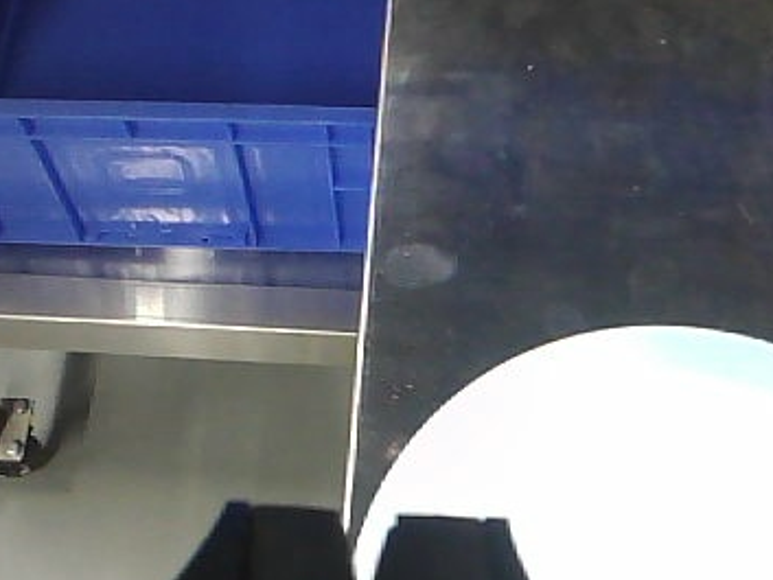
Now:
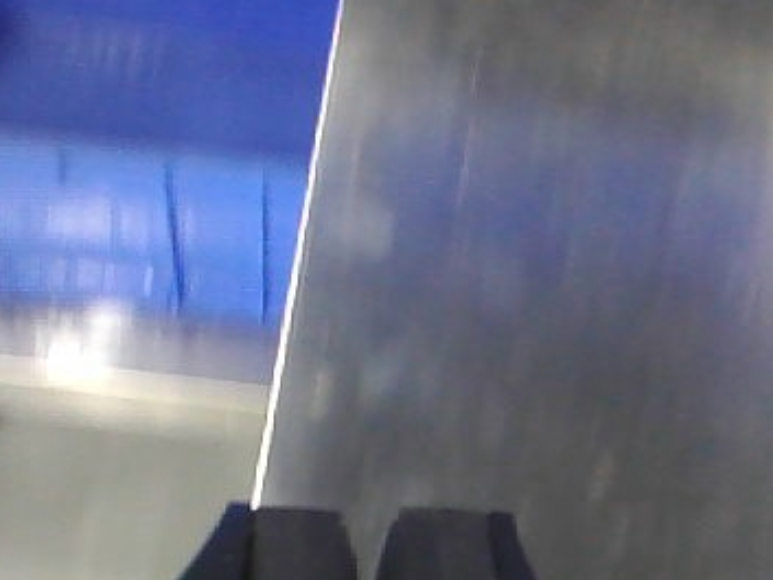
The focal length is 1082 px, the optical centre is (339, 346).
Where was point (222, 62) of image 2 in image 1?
out of view
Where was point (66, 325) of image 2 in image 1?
[152, 262]
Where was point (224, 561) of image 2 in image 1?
on the gripper
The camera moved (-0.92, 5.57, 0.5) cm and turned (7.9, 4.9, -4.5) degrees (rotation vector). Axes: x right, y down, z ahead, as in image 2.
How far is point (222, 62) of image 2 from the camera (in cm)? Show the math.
Same point in image 1: out of view, so can't triangulate
Estimated depth ≈ 98.5 cm
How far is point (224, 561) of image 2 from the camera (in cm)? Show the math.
Same point in image 1: it moves with the camera, so can't triangulate
Estimated depth ≈ 10.5 cm
